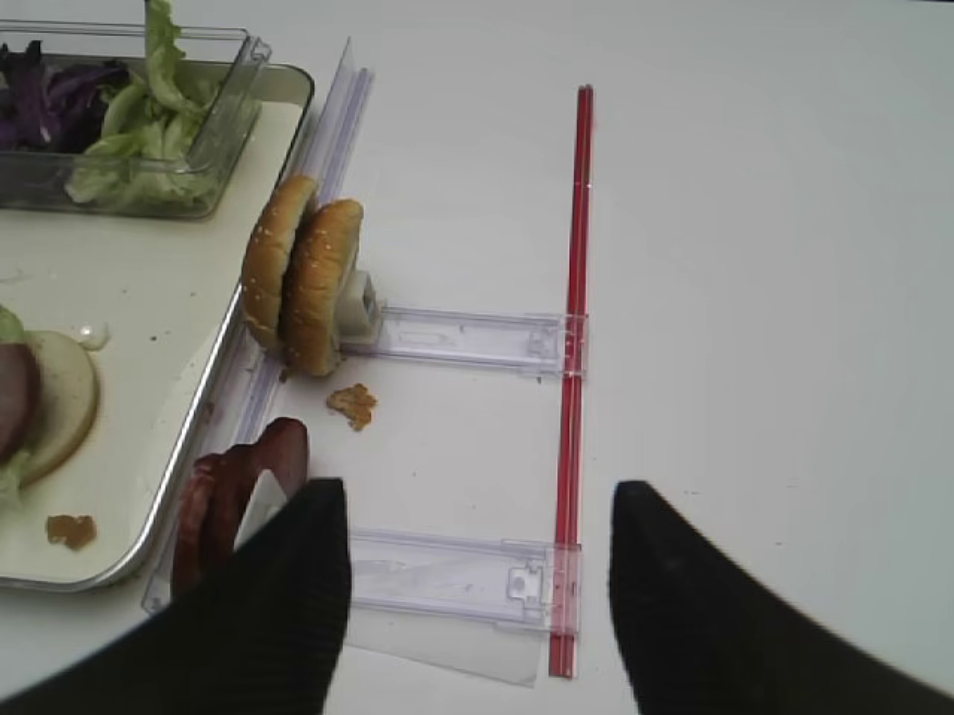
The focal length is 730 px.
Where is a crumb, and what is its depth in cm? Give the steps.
Pixel: (355, 402)
Edges: (339, 390), (372, 419)
Size in pixels = sqrt((372 - 339)**2 + (419 - 390)**2) = 44 px
Actual size ~ 2.4 cm
Distance = focal length * actual size / size in pixels = 730 * 2.4 / 44 = 39.8 cm
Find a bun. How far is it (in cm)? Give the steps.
Pixel: (273, 234)
Edges: (253, 336), (291, 177)
Size in pixels = sqrt((291 - 253)**2 + (336 - 177)**2) = 163 px
Actual size ~ 7.7 cm
Distance = focal length * actual size / size in pixels = 730 * 7.7 / 163 = 34.5 cm
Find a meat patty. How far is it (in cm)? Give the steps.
Pixel: (21, 386)
Edges: (20, 344), (20, 447)
Size in pixels = 447 - 344 = 103 px
Actual size ~ 4.9 cm
Distance = focal length * actual size / size in pixels = 730 * 4.9 / 103 = 34.7 cm
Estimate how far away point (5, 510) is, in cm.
34.6
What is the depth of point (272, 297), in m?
0.328
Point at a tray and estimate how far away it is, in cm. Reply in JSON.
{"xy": [146, 279], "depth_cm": 42.8}
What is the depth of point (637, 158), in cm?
48.5
